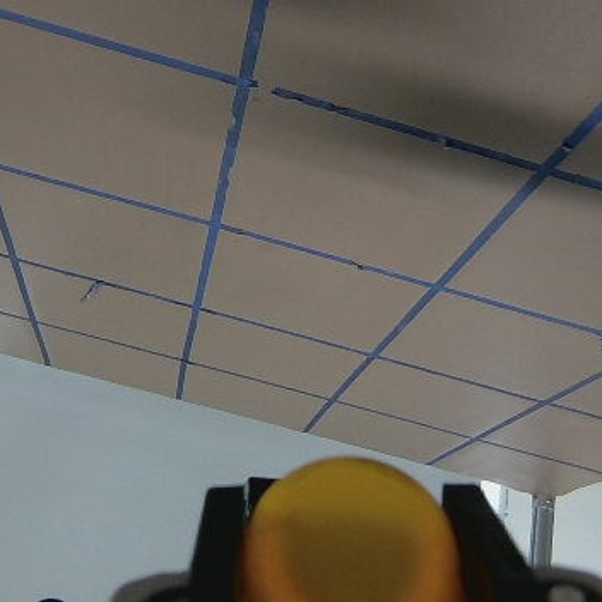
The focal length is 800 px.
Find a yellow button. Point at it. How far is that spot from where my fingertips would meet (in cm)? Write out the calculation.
Where the fingertips would meet: pixel (344, 532), depth ≈ 16.0 cm
Yellow button: pixel (348, 566), depth ≈ 13.3 cm
Forward = object depth - fingertip depth = 13.3 - 16.0 = -2.7 cm
Right of the fingertips ≈ -0.1 cm
Down from the fingertips ≈ -0.4 cm
Straight-line distance = √(forward² + right² + down²) = √((-2.7)² + (-0.1)² + (-0.4)²) = 2.7 cm
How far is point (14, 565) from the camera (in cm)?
200.8
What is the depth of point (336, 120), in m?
0.612
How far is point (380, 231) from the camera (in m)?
0.749
